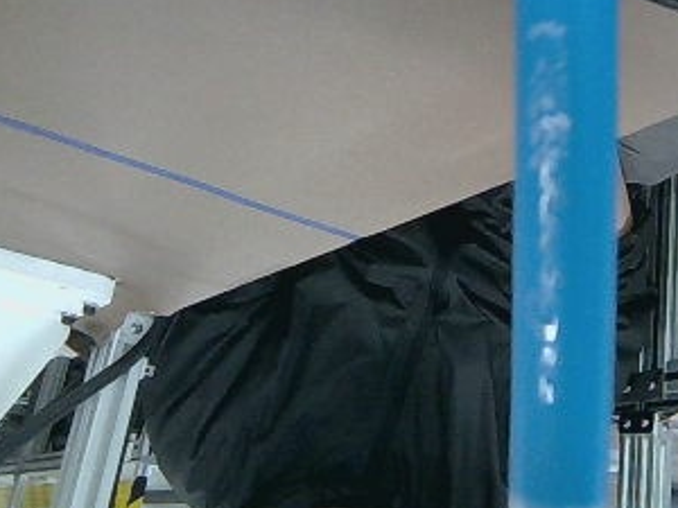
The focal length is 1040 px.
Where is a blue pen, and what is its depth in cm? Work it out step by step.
Location: (561, 244)
Endpoints: (513, 257), (614, 258)
Size in the image = √((614 - 513)² + (258 - 257)²) = 101 px
True size ≈ 1.3 cm
Distance from the camera = focal length × true size / size in the image = 1040 × 1.3 / 101 = 13.4 cm
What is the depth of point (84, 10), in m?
0.421
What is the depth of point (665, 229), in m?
1.307
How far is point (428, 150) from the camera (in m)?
0.518
